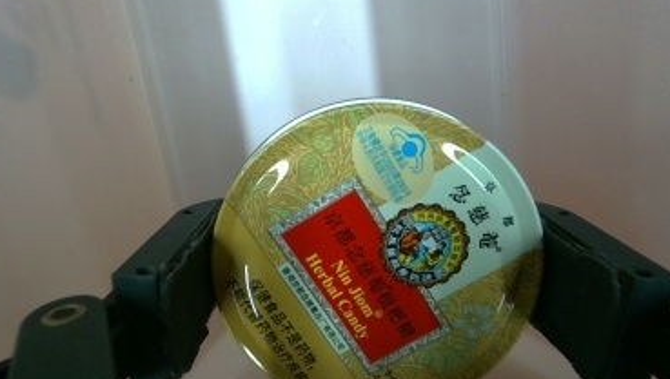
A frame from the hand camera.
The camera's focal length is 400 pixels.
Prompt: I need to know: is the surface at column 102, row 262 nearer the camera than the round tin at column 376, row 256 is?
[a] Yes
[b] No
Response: [b] No

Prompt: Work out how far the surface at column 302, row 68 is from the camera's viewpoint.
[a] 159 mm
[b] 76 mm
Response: [a] 159 mm

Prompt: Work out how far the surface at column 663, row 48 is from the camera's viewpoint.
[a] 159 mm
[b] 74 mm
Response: [a] 159 mm

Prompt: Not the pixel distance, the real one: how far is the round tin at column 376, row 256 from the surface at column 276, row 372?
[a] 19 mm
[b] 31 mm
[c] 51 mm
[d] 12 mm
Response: [b] 31 mm

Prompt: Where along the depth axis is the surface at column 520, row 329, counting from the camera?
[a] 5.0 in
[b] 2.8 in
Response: [b] 2.8 in

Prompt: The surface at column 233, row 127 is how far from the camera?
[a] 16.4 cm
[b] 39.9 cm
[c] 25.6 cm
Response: [a] 16.4 cm

